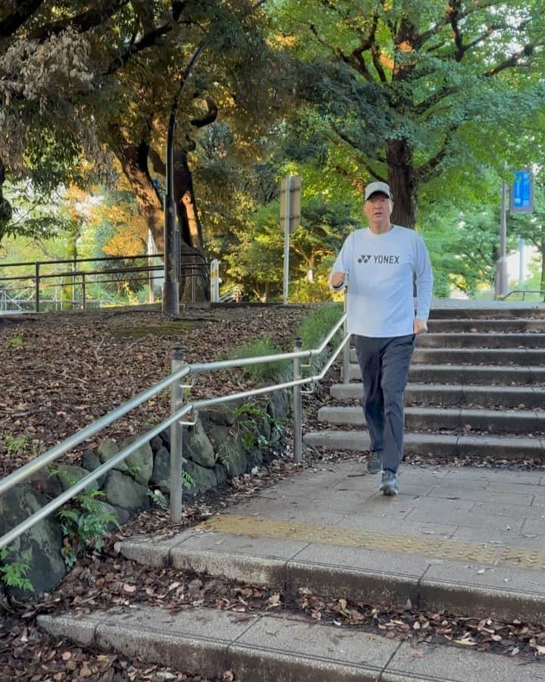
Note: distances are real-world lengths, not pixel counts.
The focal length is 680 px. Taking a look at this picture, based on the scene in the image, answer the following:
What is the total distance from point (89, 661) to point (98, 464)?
1234 mm

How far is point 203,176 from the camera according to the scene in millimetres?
17328

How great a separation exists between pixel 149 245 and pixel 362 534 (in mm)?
29503

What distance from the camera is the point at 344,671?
244 cm

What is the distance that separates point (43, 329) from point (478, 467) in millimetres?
6163

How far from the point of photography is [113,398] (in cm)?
504

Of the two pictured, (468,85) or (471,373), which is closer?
(471,373)

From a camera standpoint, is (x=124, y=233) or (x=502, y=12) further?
(x=124, y=233)

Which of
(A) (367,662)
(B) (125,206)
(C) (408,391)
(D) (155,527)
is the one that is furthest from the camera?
(B) (125,206)

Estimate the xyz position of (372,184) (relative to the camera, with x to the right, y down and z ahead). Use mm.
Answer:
(630, -989, 4328)

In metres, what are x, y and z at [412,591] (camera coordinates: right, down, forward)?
(0.59, 1.05, 2.88)

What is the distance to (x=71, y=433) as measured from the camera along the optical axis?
4230mm

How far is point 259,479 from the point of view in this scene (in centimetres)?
491

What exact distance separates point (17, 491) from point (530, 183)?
18.9 m

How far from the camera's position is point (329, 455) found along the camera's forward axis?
5582mm

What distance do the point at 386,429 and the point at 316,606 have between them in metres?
1.46

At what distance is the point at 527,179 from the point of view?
18875 mm

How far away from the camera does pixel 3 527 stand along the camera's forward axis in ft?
10.0

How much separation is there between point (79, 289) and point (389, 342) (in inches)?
1332

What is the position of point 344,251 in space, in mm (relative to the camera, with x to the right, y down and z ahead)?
(467, -581, 4469)

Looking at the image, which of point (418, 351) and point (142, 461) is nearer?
point (142, 461)

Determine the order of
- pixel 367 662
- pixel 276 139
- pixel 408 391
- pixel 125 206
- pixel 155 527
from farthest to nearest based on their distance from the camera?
pixel 125 206
pixel 276 139
pixel 408 391
pixel 155 527
pixel 367 662

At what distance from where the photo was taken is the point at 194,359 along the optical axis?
21.4 ft
